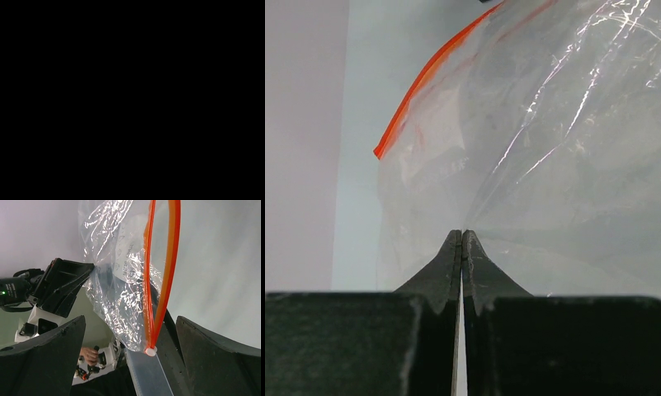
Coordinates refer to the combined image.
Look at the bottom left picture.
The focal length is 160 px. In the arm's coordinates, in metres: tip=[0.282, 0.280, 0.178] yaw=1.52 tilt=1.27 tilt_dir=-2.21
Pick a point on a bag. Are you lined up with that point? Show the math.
Bag: pixel (118, 269)
Spot straight below the gripper: (252, 297)
Offset right in the picture ~ -0.091 m
Offset up in the picture ~ 0.031 m
Picture right, in the arm's axes = (cos(yaw), sin(yaw)) = (cos(1.52), sin(1.52)) = (0.051, 0.999)
Picture up, in the arm's axes = (-sin(yaw), cos(yaw)) = (-0.999, 0.051)
Move = offset right * picture right + offset up * picture up = -0.091 * (0.051, 0.999) + 0.031 * (-0.999, 0.051) = (-0.036, -0.089) m
Target = tip + move = (0.282, 0.280) + (-0.036, -0.089) = (0.246, 0.191) m
Distance to move = sqrt((-0.036)**2 + (-0.089)**2) = 0.096 m
Lined up (within 0.02 m)? 0.096 >= 0.02, so no
